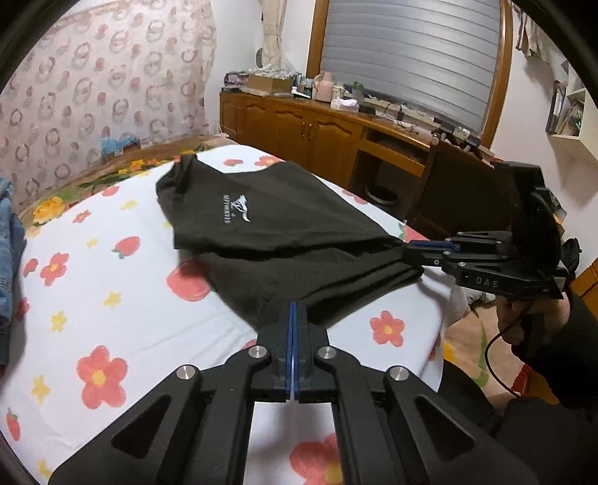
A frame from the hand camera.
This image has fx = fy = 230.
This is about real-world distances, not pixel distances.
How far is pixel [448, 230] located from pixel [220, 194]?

91.0 centimeters.

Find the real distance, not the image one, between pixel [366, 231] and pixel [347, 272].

6.7 centimeters.

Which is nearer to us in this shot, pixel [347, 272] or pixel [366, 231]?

Pixel [347, 272].

